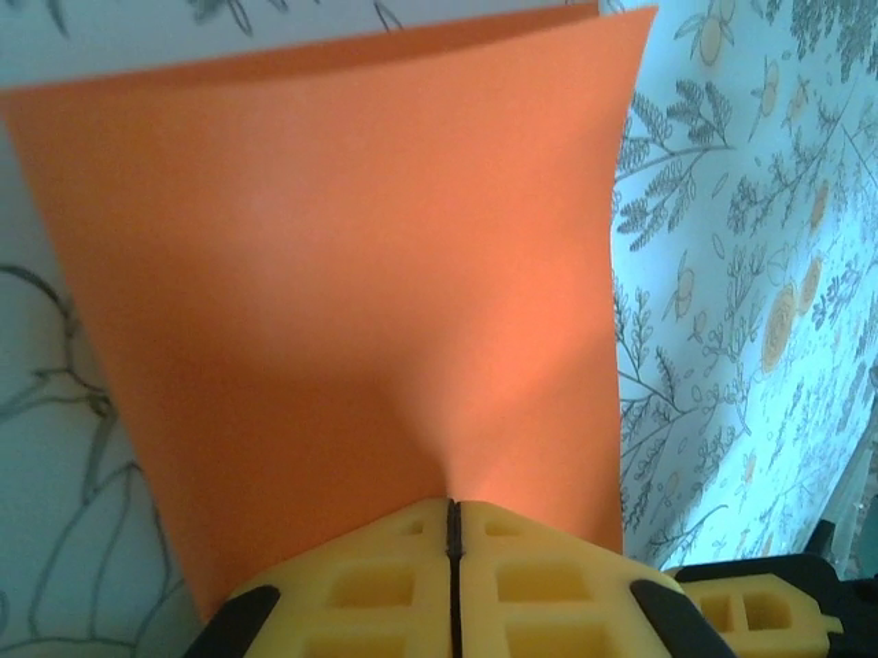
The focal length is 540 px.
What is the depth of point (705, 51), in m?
0.126
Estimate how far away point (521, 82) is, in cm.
8.3
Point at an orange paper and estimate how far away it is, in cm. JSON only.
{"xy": [334, 250], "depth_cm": 6.7}
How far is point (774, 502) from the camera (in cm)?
29.7
